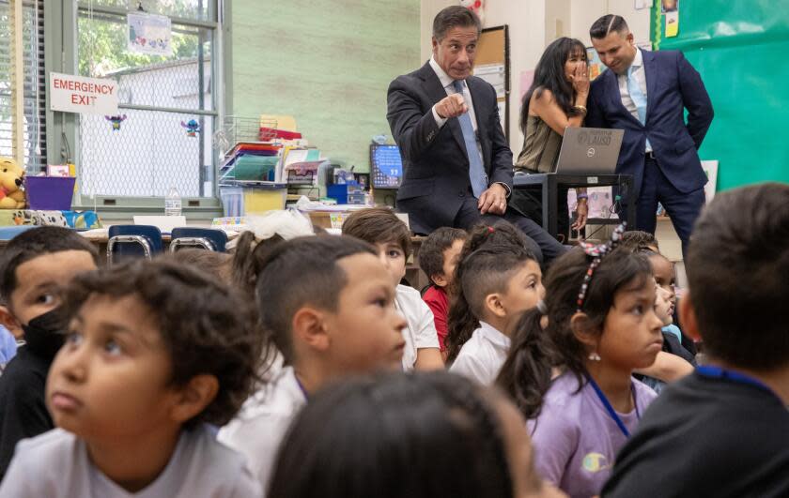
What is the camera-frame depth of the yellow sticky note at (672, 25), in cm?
581.1
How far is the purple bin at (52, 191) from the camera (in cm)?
477.3
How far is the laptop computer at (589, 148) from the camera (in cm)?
391.4
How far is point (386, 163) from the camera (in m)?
6.938
